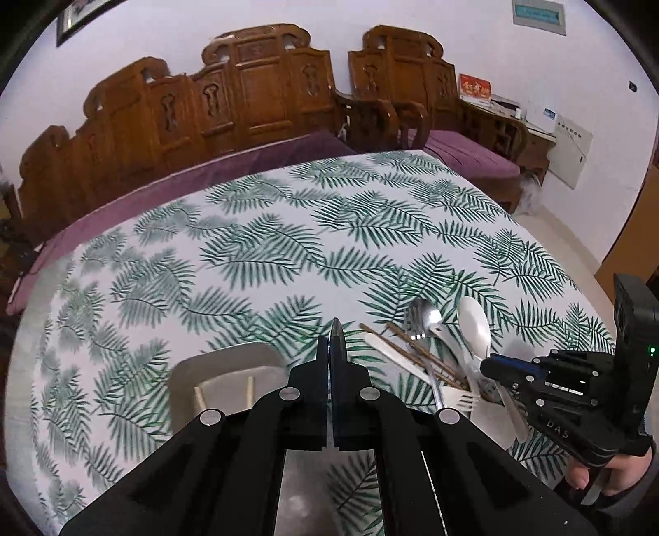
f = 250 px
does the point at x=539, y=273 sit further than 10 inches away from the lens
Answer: Yep
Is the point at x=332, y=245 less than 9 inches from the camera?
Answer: Nope
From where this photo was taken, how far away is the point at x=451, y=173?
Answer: 22.5 inches
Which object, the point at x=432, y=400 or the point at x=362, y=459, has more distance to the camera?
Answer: The point at x=432, y=400
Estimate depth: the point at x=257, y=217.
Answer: 17.7 inches
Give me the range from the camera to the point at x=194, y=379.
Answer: 9.2 inches
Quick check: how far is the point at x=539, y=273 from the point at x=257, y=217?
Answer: 20.9 inches
